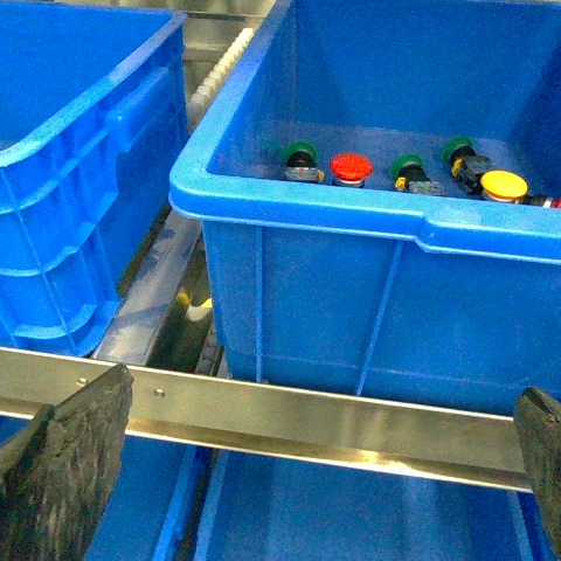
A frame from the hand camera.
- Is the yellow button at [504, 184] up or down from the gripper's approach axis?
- down
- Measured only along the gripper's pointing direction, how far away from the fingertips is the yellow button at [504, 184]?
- about 36.1cm
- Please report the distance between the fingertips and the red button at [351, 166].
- about 37.8cm
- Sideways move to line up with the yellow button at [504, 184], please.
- right by 21.0cm
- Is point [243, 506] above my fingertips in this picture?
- no
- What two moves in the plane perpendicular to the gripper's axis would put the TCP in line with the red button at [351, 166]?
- right by 6.1cm, then down by 5.6cm
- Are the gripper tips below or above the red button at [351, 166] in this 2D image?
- below
